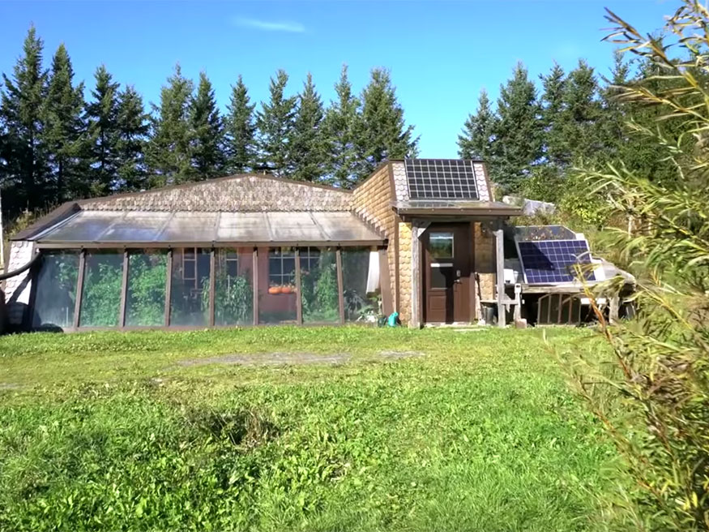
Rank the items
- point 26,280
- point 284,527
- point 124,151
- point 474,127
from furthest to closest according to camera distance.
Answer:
point 474,127 → point 124,151 → point 26,280 → point 284,527

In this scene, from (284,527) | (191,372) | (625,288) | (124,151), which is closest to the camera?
(625,288)

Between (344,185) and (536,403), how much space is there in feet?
96.3

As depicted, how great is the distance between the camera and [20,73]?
30319mm

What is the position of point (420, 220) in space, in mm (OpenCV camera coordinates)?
(1420, -991, 13809)

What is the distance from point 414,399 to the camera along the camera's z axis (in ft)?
19.4

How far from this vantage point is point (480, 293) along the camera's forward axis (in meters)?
14.7

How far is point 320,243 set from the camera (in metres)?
14.4

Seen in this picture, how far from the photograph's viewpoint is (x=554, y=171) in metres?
30.0

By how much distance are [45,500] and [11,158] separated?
28465 millimetres

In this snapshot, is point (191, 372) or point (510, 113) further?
point (510, 113)

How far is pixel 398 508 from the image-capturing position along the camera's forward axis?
3567mm

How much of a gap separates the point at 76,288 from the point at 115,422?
31.3 ft

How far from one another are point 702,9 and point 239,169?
34103 mm

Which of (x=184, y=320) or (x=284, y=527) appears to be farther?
(x=184, y=320)

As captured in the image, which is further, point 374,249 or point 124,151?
point 124,151

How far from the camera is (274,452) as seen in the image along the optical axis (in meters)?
4.39

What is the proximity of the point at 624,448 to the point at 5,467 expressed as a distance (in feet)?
11.9

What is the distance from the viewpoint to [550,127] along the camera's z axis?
3628 centimetres

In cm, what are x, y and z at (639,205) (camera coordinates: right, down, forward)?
(93, -20, 208)

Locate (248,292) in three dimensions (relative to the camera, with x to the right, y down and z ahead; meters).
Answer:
(-2.33, 0.58, 14.07)

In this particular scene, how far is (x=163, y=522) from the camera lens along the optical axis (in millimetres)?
3491

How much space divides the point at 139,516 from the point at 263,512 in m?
0.67
